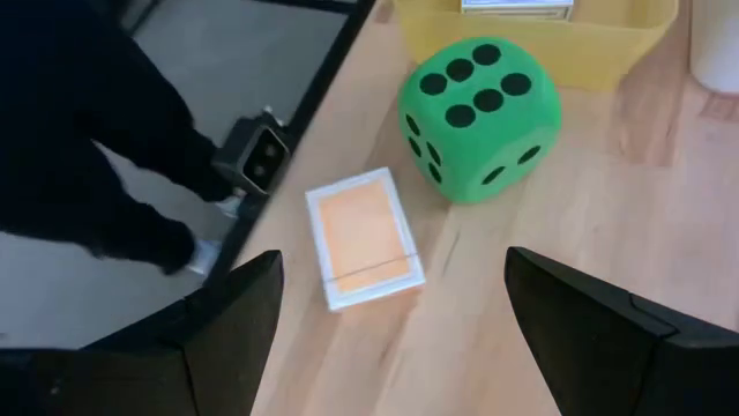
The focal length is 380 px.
(1) In this picture, the green die is left of the gripper or right?
Solution: right
(2) How much more must the gripper move forward for its fingers to be level with the green die (mm)? A rough figure will do.
Solution: 127mm
(3) Per the end effector's camera, does it need to go up or down to point at the green die?
Solution: up
